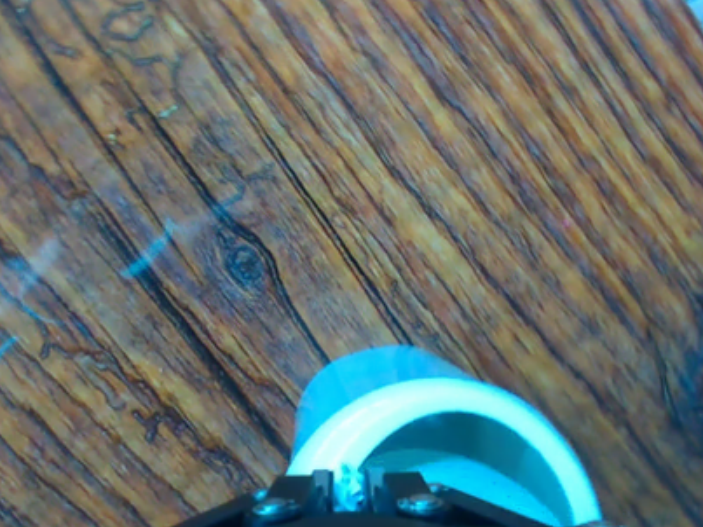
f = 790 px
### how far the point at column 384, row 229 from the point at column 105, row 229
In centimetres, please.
15.1 centimetres.

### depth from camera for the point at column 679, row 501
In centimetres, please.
47.7 centimetres.

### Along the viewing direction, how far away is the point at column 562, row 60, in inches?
17.3 inches.

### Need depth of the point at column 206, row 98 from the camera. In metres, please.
0.422 metres.

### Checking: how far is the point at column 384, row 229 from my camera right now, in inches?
17.3 inches.

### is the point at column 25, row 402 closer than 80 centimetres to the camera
Yes.

